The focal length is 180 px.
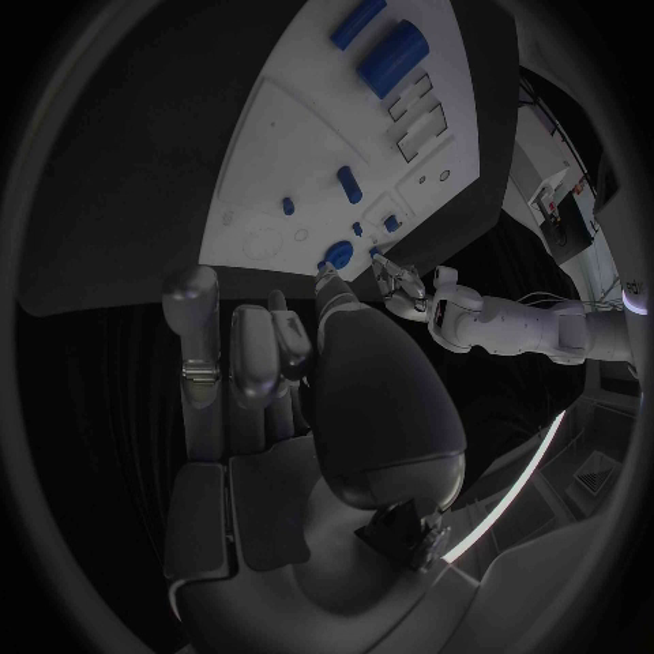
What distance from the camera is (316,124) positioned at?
13.0 centimetres

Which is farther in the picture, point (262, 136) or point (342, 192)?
point (342, 192)

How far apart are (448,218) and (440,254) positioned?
0.736ft

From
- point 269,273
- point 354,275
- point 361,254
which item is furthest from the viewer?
point 354,275

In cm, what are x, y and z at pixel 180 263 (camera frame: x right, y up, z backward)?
(-21.2, 7.5, -22.0)

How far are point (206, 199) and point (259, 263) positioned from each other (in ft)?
0.449

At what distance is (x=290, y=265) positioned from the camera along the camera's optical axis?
33.7 cm

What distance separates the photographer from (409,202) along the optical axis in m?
0.276

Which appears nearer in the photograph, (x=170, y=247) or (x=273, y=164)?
(x=273, y=164)

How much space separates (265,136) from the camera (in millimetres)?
124

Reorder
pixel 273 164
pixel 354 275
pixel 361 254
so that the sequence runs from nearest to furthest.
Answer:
pixel 273 164 → pixel 361 254 → pixel 354 275

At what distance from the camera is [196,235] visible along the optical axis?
0.197m

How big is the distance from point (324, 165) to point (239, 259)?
0.174 meters

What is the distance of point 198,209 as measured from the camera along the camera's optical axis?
0.170 metres

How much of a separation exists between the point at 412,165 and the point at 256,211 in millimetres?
226

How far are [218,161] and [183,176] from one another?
40 millimetres

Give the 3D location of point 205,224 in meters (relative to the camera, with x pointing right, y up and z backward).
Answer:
(-0.148, 0.103, -0.191)

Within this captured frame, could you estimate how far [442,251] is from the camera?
0.548 meters

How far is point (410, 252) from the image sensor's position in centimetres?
48.0

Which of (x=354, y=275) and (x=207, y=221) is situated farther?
(x=354, y=275)

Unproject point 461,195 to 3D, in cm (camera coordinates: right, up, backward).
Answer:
(30.9, 23.3, -29.9)

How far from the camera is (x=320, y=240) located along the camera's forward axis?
30.7 cm

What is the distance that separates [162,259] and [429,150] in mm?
401
